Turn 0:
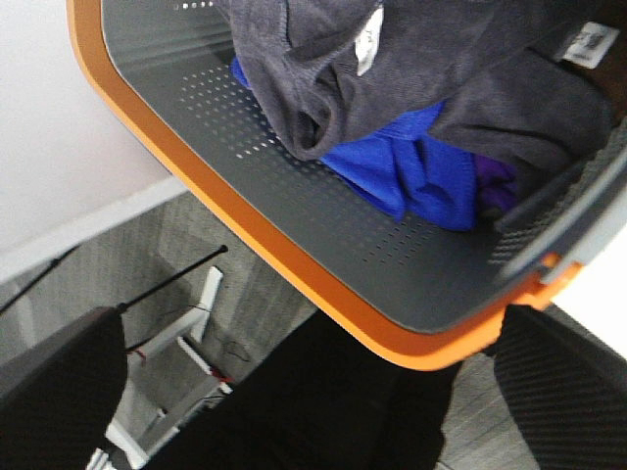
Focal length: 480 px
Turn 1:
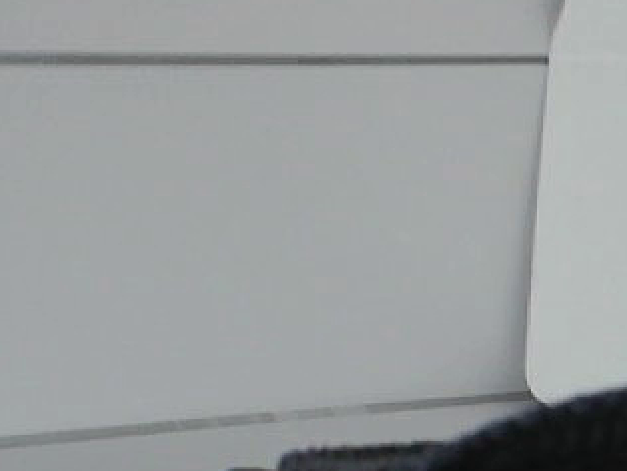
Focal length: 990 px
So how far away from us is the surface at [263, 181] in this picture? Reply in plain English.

About 889 millimeters from the camera.

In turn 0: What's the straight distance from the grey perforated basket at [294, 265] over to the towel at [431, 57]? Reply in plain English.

My estimate is 165 millimeters.

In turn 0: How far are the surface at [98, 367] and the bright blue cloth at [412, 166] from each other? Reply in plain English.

My estimate is 329 millimeters.

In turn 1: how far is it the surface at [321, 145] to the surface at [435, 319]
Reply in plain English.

About 208 millimeters, straight-line.

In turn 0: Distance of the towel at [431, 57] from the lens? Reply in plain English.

310 millimeters, roughly.

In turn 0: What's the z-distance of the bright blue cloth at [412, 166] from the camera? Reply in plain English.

Somewhere near 400 millimeters.

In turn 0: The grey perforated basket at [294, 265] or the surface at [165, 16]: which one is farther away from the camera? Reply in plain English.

Looks like the surface at [165, 16].

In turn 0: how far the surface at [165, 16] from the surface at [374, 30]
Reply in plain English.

Estimated: 236 millimeters.

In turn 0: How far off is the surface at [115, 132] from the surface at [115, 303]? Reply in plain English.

Around 3151 millimeters, point to point.

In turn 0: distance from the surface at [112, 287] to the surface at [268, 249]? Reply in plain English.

Roughly 3119 millimeters in a straight line.

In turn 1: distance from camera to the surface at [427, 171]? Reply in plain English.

Somewhere near 940 millimeters.

